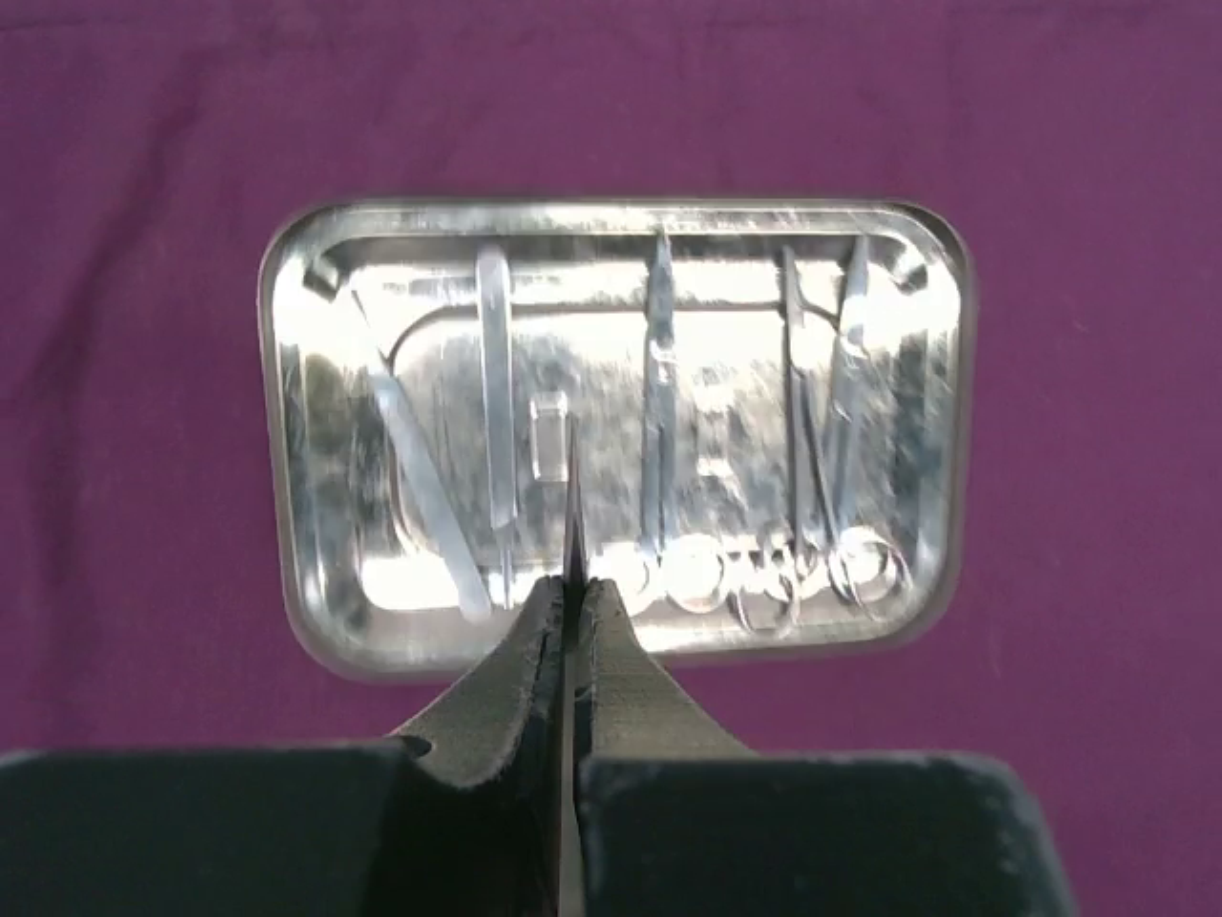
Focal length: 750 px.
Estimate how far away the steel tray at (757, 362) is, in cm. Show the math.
Real size: about 24.8 cm
Edges: (272, 437), (963, 437)
Apparent size = 963 - 272 = 691 px
Depth = focal length * real size / apparent size = 750 * 24.8 / 691 = 26.9 cm
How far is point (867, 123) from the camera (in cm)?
25.8
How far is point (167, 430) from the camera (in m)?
0.247
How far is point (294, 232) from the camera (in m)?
0.241
